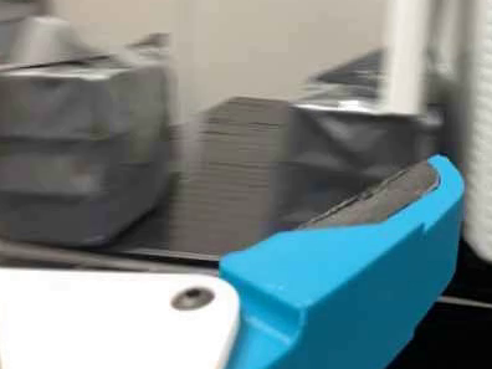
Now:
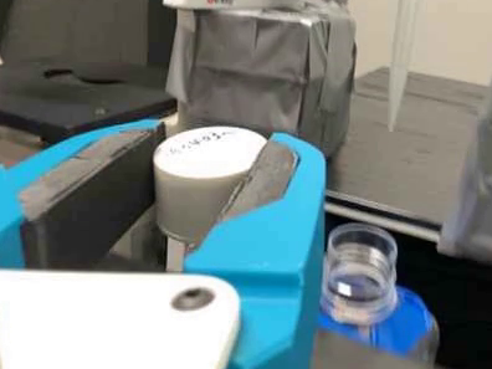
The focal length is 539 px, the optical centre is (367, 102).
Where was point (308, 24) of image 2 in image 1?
[101, 78]
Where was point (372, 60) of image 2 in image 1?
[215, 91]
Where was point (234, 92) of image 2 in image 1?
[24, 158]
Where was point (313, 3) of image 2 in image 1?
[113, 52]
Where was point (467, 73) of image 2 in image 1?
hidden
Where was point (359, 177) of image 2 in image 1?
[182, 226]
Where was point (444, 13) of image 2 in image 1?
[287, 41]
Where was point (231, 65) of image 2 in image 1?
[18, 130]
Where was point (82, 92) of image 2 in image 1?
out of view
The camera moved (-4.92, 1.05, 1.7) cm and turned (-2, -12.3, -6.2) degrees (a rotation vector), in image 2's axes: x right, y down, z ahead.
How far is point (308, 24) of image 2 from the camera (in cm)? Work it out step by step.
Same point in image 1: (101, 78)
Lens distortion: small
With the camera's turn undone = (101, 78) rotated by (2, 12.3, 6.2) degrees = (237, 41)
Parallax in x = 237 − 308 = -71 px
Pixels from centre = 237 − 367 = -130 px
Depth = (focal length × move right − pixels from centre × move ahead) ÷ parallax = (539 × (-4.92) − (-130) × 1.7) ÷ (-71) = (-2651.88 − (-221)) ÷ (-71) = -2430.88 ÷ (-71) = 34.2 cm
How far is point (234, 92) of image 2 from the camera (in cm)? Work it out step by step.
Same point in image 1: (24, 158)
Lens distortion: too large to triangulate
Estimated depth ≈ 37.0 cm
